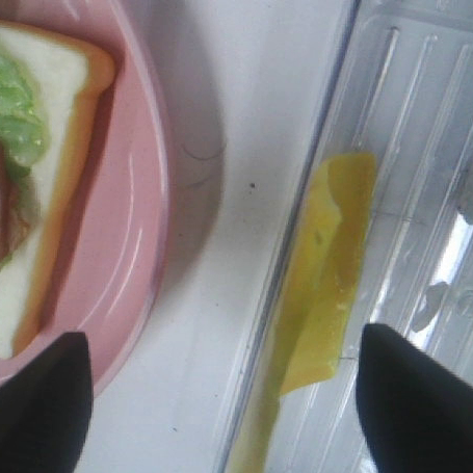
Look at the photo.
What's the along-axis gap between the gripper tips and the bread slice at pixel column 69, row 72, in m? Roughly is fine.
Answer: 0.06
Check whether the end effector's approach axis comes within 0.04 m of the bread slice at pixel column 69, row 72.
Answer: No
